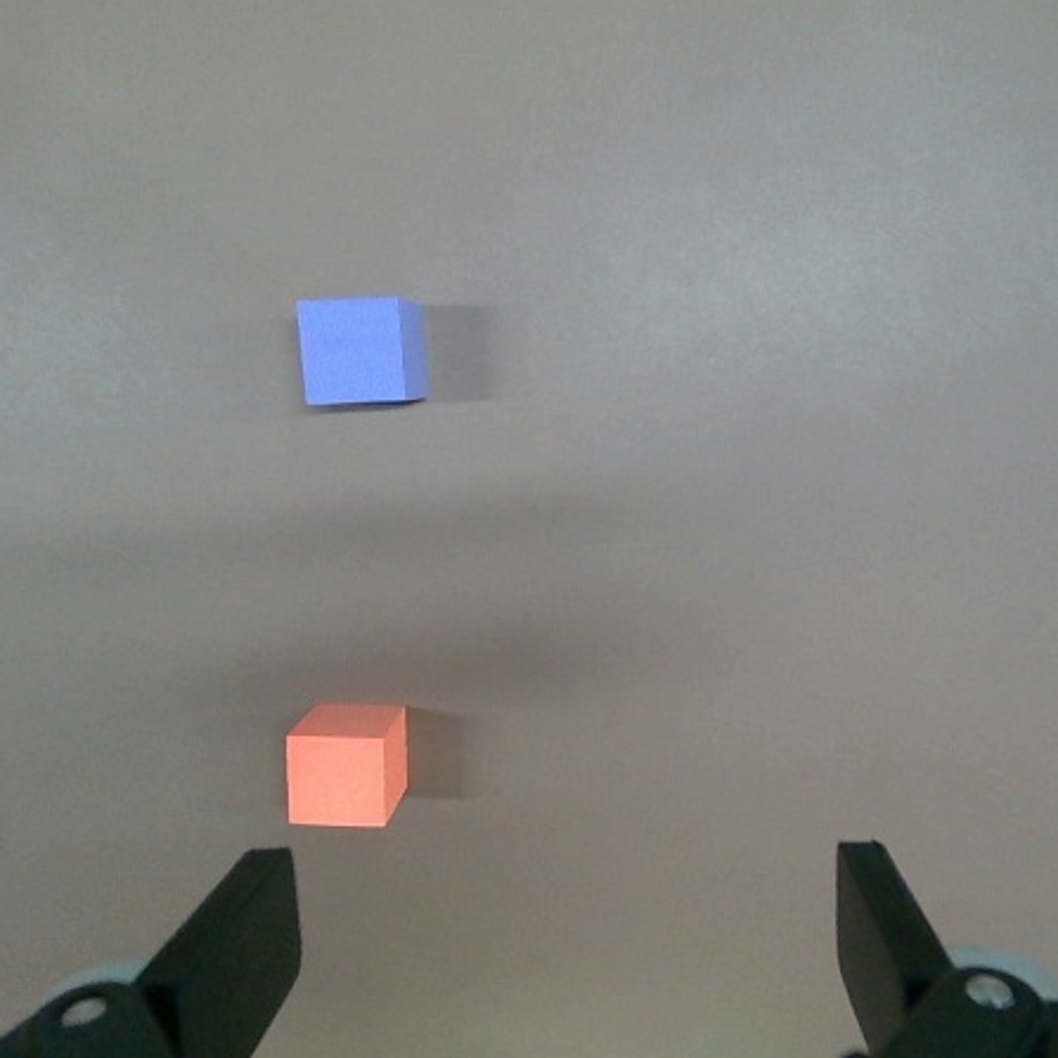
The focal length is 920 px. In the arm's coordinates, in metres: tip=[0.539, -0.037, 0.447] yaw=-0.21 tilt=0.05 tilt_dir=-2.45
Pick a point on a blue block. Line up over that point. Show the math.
Blue block: at (363, 344)
Spot straight below the gripper: (624, 515)
Error right in the image ≈ -0.149 m
Error up in the image ≈ 0.109 m
Image right, in the arm's axes = (cos(yaw), sin(yaw)) = (cos(-0.21), sin(-0.21)) = (0.978, -0.208)
Image up, in the arm's axes = (-sin(yaw), cos(yaw)) = (0.208, 0.978)
Move = error right × image right + error up × image up = -0.149 × (0.978, -0.208) + 0.109 × (0.208, 0.978) = (-0.123, 0.138) m
Target = tip + move = (0.539, -0.037) + (-0.123, 0.138) = (0.416, 0.101) m
Distance to move = √((-0.123)² + 0.138²) = 0.185 m
Lined up to begin with (within 0.02 m)? 0.185 ≥ 0.02, so no
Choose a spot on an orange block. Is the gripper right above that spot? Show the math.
Orange block: at (346, 749)
Spot straight below the gripper: (624, 515)
Error right in the image ≈ -0.174 m
Error up in the image ≈ -0.137 m
Image right, in the arm's axes = (cos(yaw), sin(yaw)) = (cos(-0.21), sin(-0.21)) = (0.978, -0.208)
Image up, in the arm's axes = (-sin(yaw), cos(yaw)) = (0.208, 0.978)
Move = error right × image right + error up × image up = -0.174 × (0.978, -0.208) + (-0.137) × (0.208, 0.978) = (-0.199, -0.098) m
Target = tip + move = (0.539, -0.037) + (-0.199, -0.098) = (0.340, -0.135) m
Distance to move = √((-0.199)² + (-0.098)²) = 0.222 m
Lined up (within 0.02 m)? 0.222 ≥ 0.02, so no
